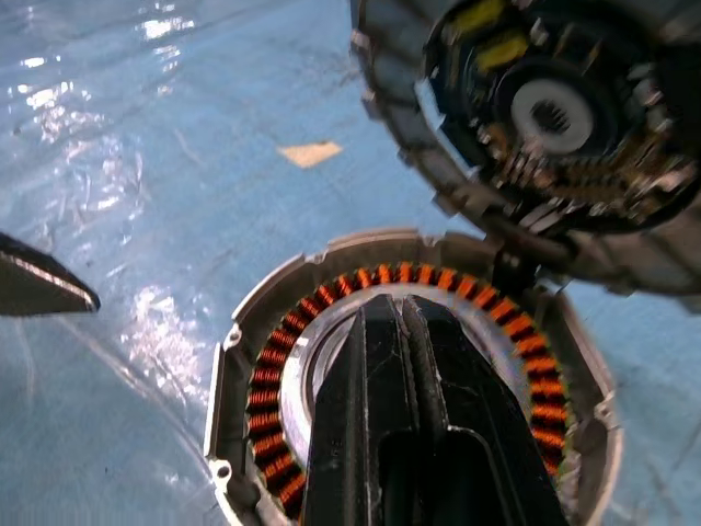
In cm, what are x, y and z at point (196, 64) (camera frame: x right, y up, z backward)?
(-11.2, 15.0, -31.8)

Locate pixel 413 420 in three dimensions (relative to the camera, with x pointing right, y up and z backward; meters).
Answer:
(0.009, -0.022, -0.061)

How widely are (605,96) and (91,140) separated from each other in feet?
0.903

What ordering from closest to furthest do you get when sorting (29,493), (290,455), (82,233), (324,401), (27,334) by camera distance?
1. (324,401)
2. (290,455)
3. (29,493)
4. (27,334)
5. (82,233)

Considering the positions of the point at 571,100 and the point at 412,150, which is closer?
the point at 571,100

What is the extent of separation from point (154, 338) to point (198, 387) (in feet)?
0.096

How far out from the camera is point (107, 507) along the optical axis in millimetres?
114

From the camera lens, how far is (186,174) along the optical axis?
0.721 feet

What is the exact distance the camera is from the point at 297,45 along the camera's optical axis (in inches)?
12.44

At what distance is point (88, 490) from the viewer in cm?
11.8

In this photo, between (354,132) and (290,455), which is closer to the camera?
(290,455)

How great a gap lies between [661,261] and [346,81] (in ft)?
0.733

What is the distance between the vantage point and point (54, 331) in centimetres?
16.1

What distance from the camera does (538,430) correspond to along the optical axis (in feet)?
0.314

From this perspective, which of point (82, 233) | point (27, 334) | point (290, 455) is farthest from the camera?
point (82, 233)

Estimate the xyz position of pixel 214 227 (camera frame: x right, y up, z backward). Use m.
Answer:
(-0.057, 0.017, -0.187)

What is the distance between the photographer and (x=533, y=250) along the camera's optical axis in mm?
108

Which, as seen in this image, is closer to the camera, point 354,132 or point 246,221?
point 246,221

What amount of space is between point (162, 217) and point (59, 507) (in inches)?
4.76

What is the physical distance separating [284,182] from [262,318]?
9.9 cm

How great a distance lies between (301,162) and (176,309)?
0.094m

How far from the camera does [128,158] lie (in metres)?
0.239

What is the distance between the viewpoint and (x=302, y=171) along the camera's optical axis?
207 mm
